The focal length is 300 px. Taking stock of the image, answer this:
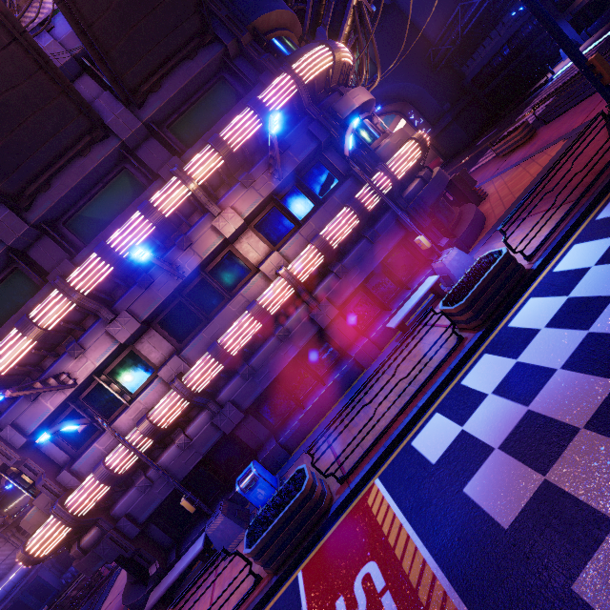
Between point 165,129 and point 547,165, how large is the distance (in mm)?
14890

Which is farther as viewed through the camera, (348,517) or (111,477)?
(111,477)

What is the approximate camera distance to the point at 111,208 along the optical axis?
11.0m

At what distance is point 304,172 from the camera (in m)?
11.8

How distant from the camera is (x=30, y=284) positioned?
34.8 ft

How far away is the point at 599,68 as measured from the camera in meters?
8.73

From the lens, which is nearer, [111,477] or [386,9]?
[111,477]

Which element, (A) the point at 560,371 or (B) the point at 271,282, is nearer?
(A) the point at 560,371

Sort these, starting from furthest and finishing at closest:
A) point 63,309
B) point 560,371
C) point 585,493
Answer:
point 63,309 → point 560,371 → point 585,493

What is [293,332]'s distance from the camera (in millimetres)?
11133

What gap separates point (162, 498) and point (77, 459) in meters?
3.09

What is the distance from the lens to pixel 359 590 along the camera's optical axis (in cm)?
529

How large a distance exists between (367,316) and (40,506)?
12.7m

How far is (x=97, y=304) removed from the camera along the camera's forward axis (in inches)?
388

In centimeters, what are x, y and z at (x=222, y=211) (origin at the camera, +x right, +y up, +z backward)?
(-288, 328, -1064)

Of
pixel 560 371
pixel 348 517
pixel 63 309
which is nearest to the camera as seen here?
pixel 560 371

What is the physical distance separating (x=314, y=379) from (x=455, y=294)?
608cm

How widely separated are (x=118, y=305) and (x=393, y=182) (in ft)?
34.3

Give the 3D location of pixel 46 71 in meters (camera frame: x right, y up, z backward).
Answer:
(-6.73, 6.08, -7.93)

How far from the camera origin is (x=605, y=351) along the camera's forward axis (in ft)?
16.5

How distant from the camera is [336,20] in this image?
1522 cm

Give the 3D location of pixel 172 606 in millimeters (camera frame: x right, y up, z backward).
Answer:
(-2977, -6804, -6879)

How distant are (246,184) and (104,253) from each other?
5.12 metres
